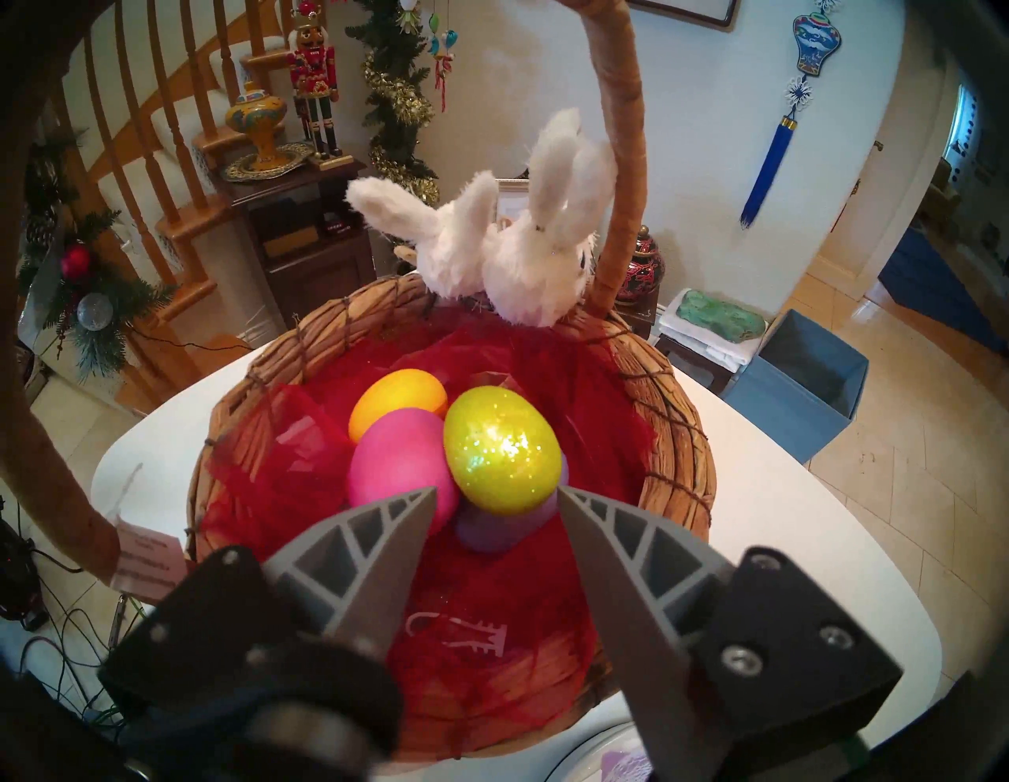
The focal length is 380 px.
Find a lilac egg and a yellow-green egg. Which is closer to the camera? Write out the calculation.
Lilac egg: at (485, 533), depth ≈ 13.3 cm
Yellow-green egg: at (502, 449), depth ≈ 11.0 cm
Comparison: 11.0 < 13.3
Answer: yellow-green egg
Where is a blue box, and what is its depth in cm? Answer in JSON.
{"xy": [782, 378], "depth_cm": 99.9}
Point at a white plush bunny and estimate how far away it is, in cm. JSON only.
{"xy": [537, 270], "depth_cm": 18.5}
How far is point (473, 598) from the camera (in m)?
0.128
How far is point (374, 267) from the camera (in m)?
1.113
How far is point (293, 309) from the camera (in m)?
1.009
